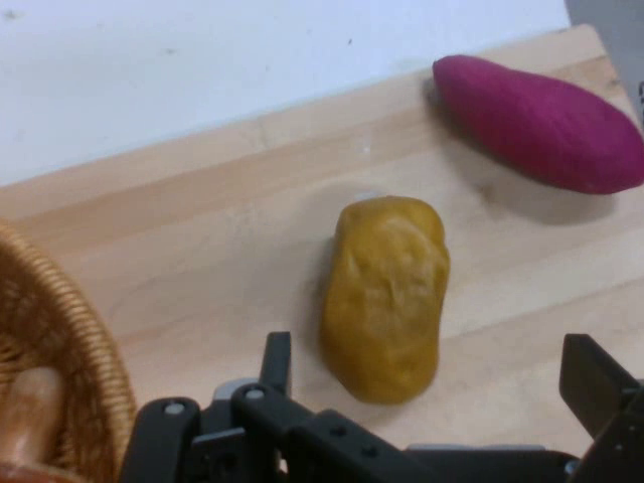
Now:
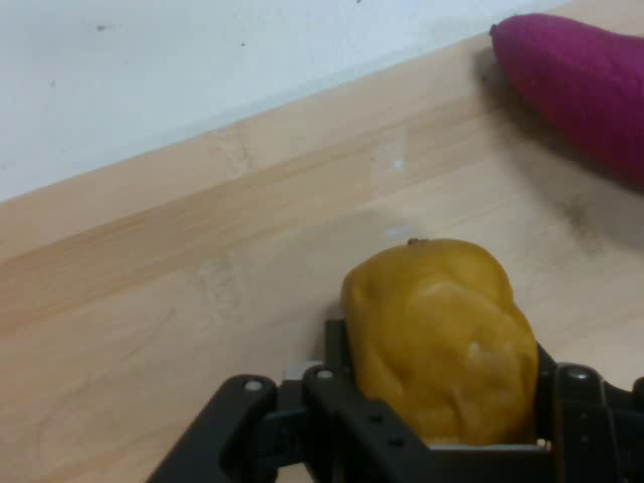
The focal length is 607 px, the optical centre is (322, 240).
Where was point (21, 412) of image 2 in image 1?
[103, 296]
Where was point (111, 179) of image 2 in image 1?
[172, 149]
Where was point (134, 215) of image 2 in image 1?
[186, 173]
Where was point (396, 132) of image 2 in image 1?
[367, 129]
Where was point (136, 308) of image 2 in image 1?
[184, 234]
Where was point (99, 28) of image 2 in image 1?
[170, 50]
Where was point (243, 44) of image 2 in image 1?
[266, 66]
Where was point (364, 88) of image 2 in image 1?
[347, 99]
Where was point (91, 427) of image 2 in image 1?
[149, 309]
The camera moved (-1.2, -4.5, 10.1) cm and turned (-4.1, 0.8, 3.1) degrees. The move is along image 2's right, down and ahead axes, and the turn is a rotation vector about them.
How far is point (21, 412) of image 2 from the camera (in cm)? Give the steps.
Same point in image 1: (103, 296)
Lens distortion: small
Corrected for the turn = (103, 296) rotated by (4.1, -0.8, -3.1) degrees = (97, 265)
Shift in y = 265 − 412 = -147 px
Pixels from centre = 265 − 240 = 25 px
Depth = (focal length × move down − pixels from centre × move ahead) / shift = (607 × (-4.5) − 25 × 10.1) / (-147) = (-2731.5 − 252.5) / (-147) = -2984 / (-147) = 20.3 cm
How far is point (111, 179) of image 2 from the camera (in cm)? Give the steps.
Same point in image 1: (172, 149)
Lens distortion: small
Corrected for the turn = (172, 149) rotated by (4.1, -0.8, -3.1) degrees = (155, 112)
Shift in y = 112 − 179 = -67 px
Pixels from centre = 112 − 240 = -128 px
Depth = (focal length × move down − pixels from centre × move ahead) / shift = (607 × (-4.5) − (-128) × 10.1) / (-67) = (-2731.5 − (-1292.8)) / (-67) = -1438.7 / (-67) = 21.5 cm
